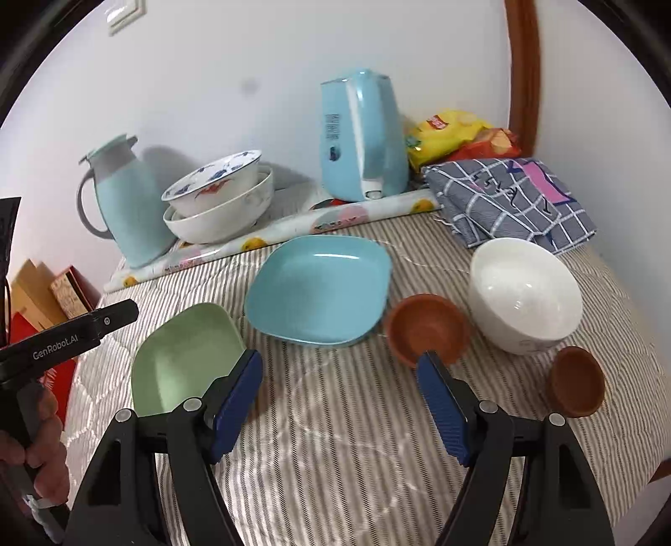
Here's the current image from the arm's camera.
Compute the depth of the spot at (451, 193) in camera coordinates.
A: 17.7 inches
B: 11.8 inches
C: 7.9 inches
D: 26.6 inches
B
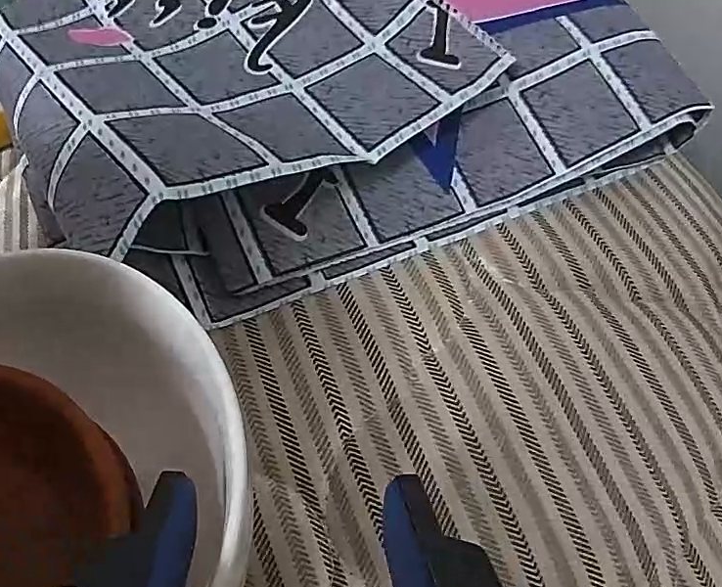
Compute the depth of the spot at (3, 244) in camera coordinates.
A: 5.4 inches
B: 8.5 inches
B
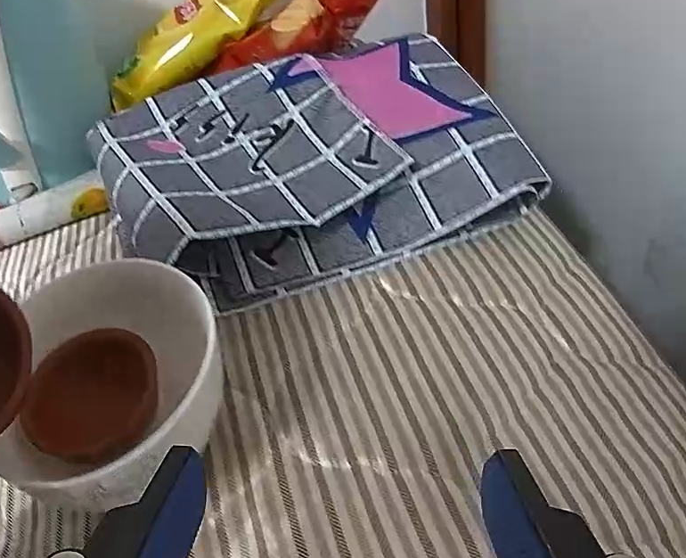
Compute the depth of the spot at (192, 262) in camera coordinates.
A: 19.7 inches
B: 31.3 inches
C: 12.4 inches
C
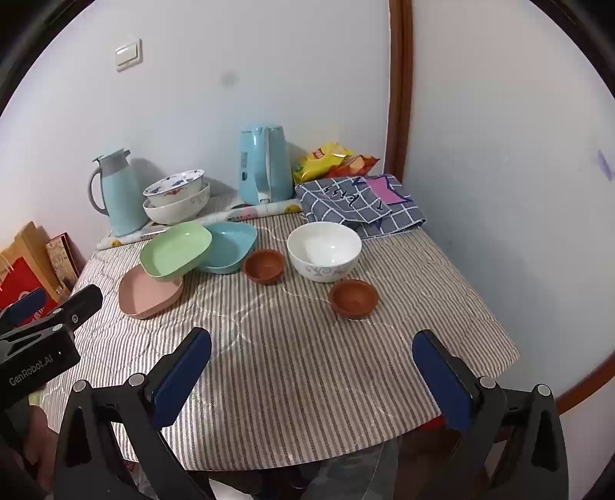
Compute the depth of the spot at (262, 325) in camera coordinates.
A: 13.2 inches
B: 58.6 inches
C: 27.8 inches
A
